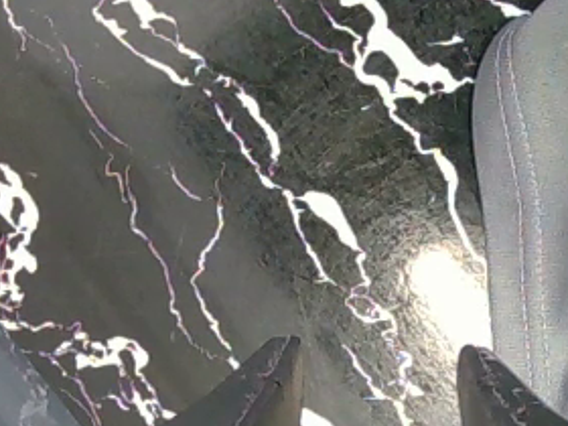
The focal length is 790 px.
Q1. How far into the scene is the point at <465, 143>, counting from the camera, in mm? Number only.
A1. 265

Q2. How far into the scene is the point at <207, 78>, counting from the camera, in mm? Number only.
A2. 289

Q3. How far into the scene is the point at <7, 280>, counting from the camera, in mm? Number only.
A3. 329

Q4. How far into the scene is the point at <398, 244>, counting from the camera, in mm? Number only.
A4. 278

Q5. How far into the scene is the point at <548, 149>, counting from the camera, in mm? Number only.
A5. 244

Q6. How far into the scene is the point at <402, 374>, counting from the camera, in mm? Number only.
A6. 286

